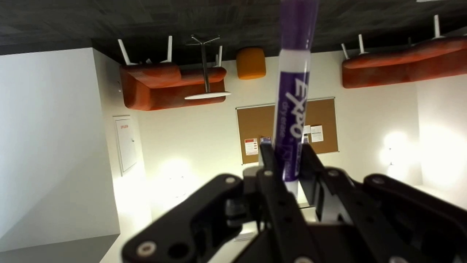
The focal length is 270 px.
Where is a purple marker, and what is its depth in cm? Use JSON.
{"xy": [300, 17], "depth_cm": 11.7}
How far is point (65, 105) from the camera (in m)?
3.082
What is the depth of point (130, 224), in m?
3.573
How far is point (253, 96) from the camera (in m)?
4.681
